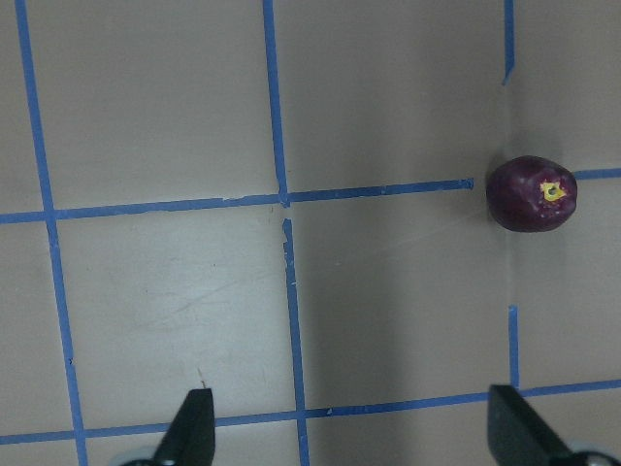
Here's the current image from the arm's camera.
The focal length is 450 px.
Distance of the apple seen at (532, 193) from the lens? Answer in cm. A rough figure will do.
40 cm.
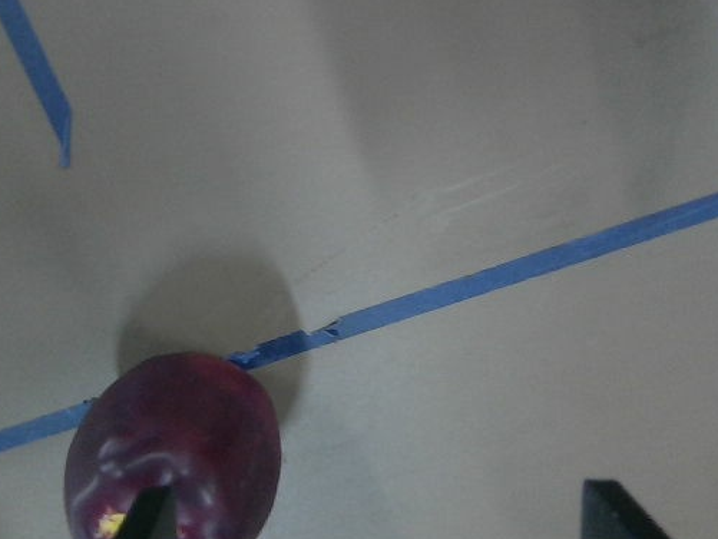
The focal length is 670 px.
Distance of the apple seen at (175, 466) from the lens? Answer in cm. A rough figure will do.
21 cm.
